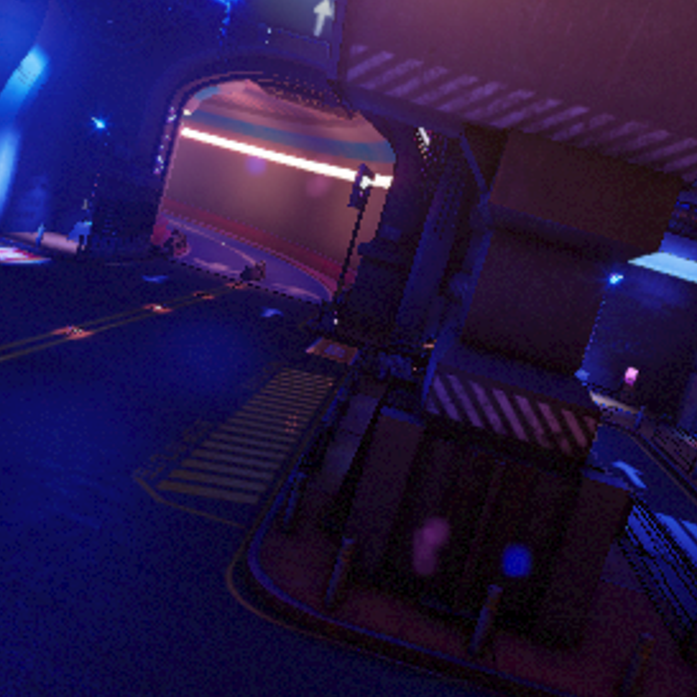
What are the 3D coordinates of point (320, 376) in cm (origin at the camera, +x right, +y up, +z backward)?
(-95, -92, -2794)

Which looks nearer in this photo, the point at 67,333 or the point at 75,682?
the point at 75,682

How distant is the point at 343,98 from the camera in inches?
554

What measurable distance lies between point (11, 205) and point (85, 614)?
103 ft

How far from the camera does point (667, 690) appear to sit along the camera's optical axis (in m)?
12.4

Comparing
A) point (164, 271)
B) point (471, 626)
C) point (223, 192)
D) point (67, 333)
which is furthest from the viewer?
point (223, 192)

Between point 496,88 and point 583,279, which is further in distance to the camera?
point 583,279

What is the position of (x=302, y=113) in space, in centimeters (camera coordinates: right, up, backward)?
(-367, 1896, -6546)

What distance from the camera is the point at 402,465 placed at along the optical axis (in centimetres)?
1275

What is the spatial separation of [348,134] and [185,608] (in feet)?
172

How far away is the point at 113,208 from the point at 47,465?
1041 inches

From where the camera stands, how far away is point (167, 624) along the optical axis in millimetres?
10712

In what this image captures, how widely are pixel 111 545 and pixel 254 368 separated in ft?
46.1

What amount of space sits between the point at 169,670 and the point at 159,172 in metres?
40.0

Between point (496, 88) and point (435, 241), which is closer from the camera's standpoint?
point (496, 88)

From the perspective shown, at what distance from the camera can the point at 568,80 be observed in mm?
11470

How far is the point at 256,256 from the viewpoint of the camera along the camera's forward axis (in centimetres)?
6366

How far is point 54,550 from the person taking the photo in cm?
1173

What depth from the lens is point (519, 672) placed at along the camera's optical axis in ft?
38.3

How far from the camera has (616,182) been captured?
12314 mm

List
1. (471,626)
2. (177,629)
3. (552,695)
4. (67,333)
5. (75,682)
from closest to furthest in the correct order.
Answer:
(75,682) → (177,629) → (552,695) → (471,626) → (67,333)

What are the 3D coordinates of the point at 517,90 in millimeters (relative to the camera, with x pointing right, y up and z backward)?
(2469, 3786, -11830)

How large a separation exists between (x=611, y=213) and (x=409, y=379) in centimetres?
541
